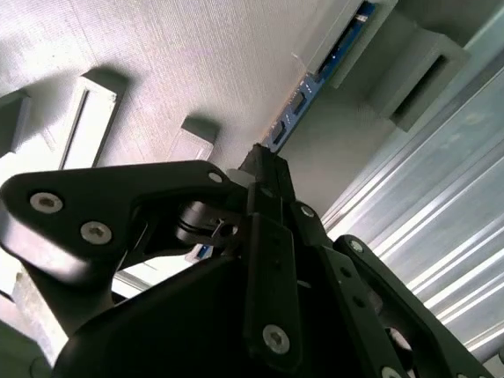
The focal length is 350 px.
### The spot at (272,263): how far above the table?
Its height is 3.8 inches.

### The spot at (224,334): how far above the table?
It's 4.6 inches up.

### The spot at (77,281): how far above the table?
It's 4.4 inches up.

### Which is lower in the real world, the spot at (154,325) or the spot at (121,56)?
It's the spot at (121,56).

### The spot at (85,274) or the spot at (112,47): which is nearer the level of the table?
The spot at (112,47) is lower.

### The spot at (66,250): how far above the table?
It's 4.3 inches up.

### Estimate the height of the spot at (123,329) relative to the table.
It's 4.8 inches up.

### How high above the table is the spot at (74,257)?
It's 4.3 inches up.

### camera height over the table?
The camera is at 6.3 inches.

